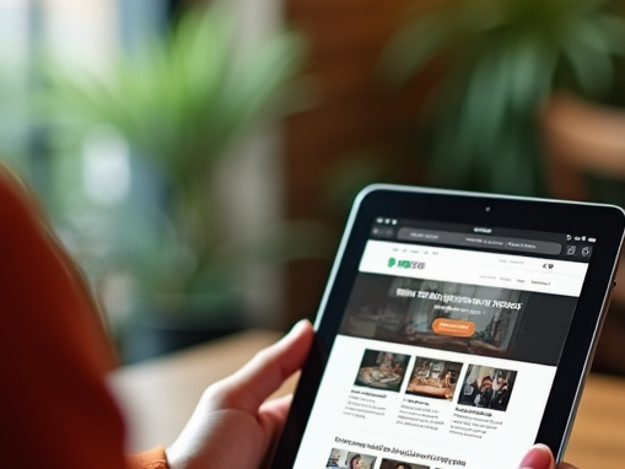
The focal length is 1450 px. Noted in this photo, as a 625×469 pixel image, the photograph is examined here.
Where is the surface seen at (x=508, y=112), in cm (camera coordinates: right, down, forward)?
(51, -31, 374)

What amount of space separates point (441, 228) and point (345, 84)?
3.05 meters

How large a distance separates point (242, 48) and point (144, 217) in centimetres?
50

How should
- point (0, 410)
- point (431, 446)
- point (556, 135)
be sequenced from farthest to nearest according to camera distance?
1. point (556, 135)
2. point (431, 446)
3. point (0, 410)

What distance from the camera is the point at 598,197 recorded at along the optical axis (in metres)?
3.82

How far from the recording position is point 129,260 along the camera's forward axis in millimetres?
3226

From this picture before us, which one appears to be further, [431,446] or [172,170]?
[172,170]

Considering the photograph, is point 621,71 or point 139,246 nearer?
point 139,246

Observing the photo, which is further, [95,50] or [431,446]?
[95,50]

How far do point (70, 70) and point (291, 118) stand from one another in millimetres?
670

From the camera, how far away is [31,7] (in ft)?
10.9

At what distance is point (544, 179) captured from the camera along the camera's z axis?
373 centimetres

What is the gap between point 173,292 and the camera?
3272 millimetres

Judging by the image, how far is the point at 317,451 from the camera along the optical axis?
2.95ft

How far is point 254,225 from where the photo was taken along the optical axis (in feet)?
12.0

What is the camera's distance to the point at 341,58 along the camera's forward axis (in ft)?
12.8

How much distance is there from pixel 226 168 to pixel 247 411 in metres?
2.77

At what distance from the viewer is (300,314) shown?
12.8 feet

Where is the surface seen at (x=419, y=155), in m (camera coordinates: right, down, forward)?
(0.30, -0.22, 4.08)

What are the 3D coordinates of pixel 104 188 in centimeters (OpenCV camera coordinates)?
(-50, -11, 355)

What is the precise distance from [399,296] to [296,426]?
0.35 feet

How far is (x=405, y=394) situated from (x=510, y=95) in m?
2.91

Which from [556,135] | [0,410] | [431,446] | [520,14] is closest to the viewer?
[0,410]
